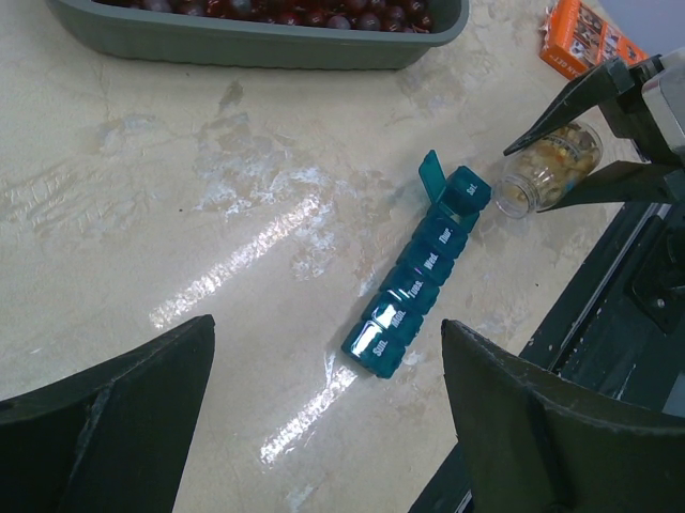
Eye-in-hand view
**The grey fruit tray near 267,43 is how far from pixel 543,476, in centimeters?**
It's about 32.0 cm.

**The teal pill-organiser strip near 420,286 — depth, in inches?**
It's 12.8 in away.

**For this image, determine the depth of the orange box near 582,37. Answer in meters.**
Maybe 0.495 m.

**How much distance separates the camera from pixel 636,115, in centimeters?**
It's 27.8 cm away.

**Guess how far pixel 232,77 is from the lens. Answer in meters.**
0.339 m.

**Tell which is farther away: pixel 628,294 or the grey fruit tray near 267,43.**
Pixel 628,294 is the more distant one.

